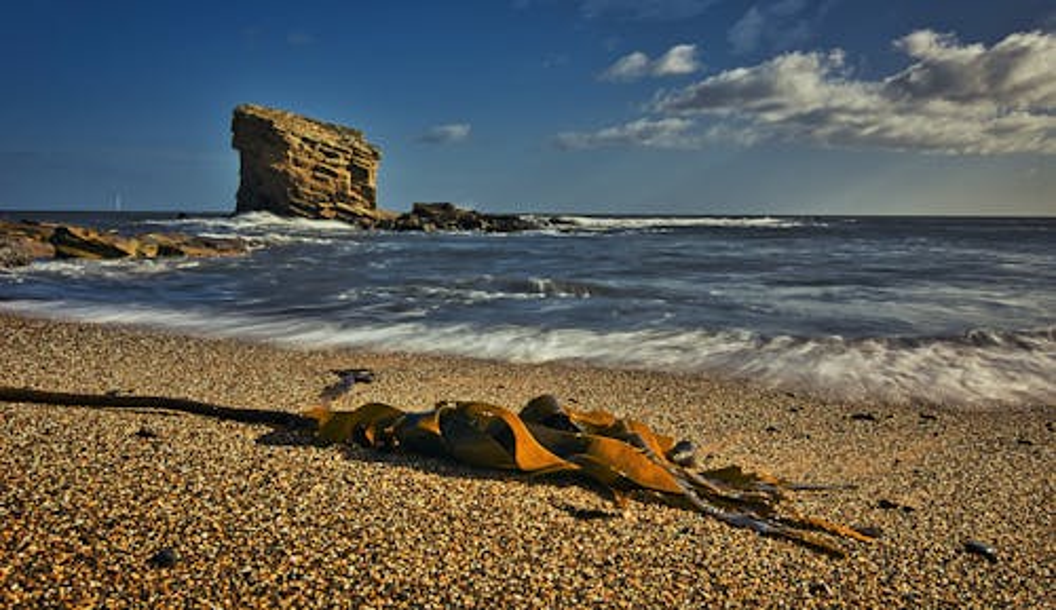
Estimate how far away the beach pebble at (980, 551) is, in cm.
256.2
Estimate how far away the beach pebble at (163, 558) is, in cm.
184.7
